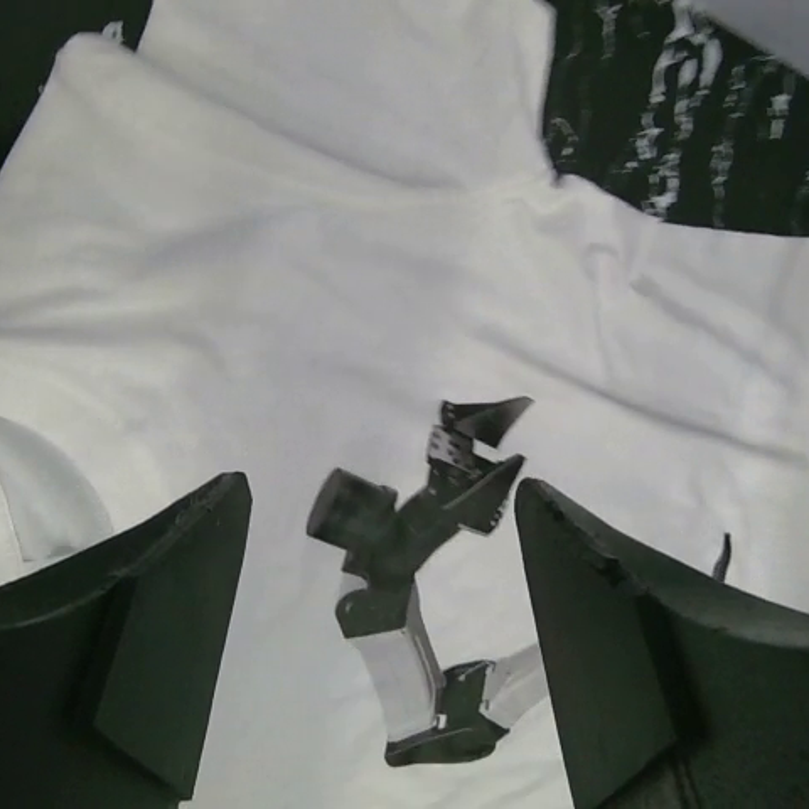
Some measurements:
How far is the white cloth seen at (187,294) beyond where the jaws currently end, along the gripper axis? approx. 0.14 metres
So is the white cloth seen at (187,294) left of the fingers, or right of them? left
